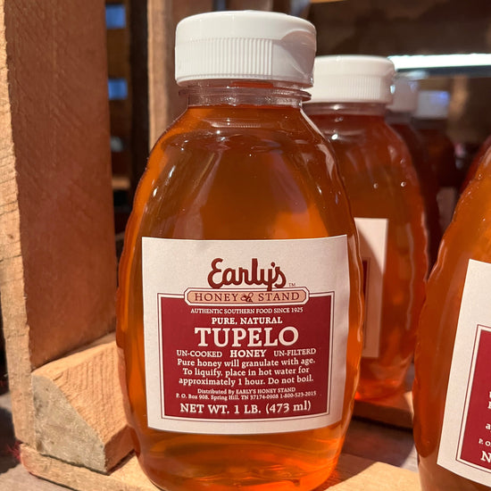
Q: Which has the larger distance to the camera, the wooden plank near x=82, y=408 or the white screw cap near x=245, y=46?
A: wooden plank
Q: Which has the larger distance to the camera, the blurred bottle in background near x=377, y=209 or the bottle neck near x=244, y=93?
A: blurred bottle in background
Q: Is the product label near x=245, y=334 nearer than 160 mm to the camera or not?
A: nope
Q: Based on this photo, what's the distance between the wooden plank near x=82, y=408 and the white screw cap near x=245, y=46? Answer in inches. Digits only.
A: 5.3
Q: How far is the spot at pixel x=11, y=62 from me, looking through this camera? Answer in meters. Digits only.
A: 0.276
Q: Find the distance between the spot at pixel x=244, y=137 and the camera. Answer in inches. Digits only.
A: 10.6
